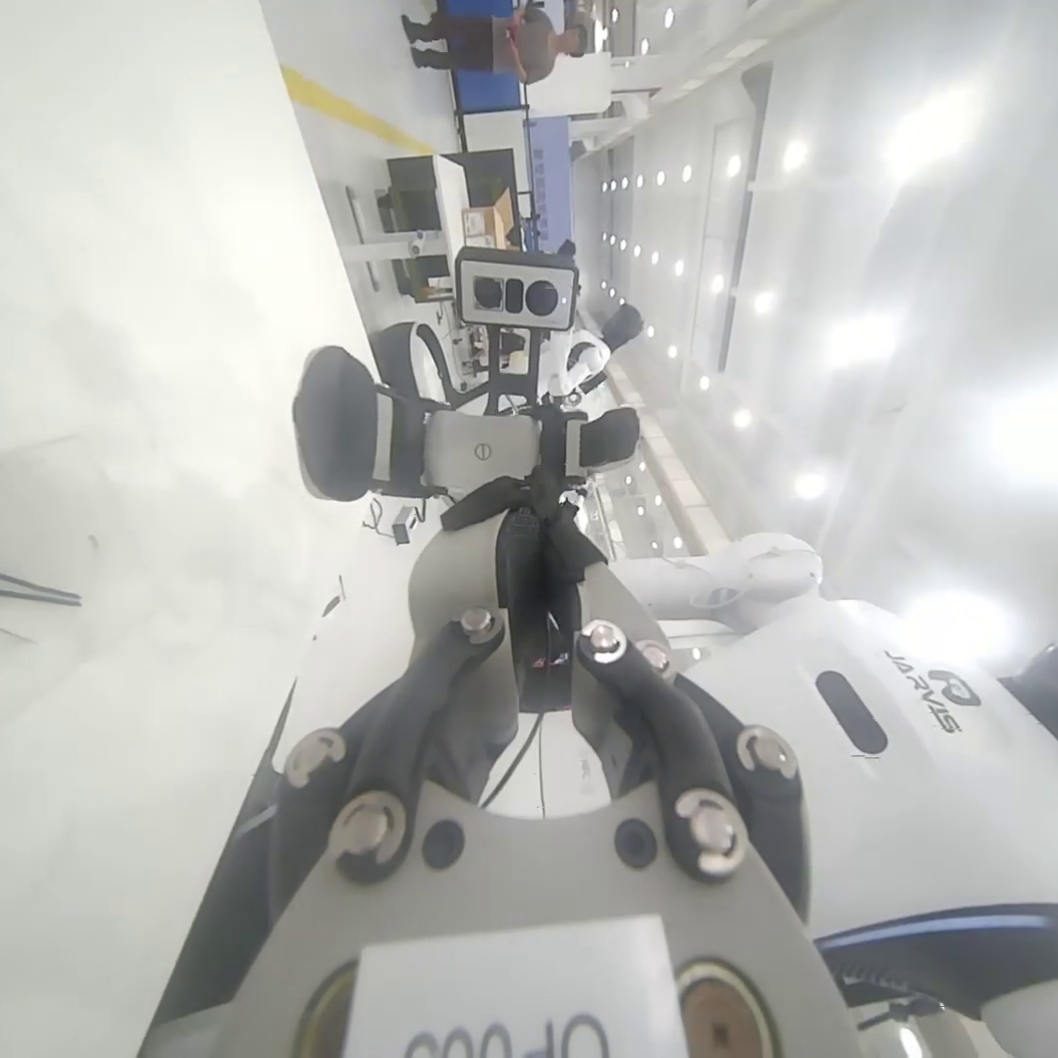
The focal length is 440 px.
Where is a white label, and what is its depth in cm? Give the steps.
Pixel: (582, 990)
Edge pixels: (356, 986), (674, 986)
Size in pixels = 674 - 356 = 318 px
Real size ≈ 3.2 cm
Distance = focal length * real size / size in pixels = 440 * 3.2 / 318 = 4.4 cm
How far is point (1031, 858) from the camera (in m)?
0.289
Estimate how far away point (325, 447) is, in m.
0.170
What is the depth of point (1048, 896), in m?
0.280
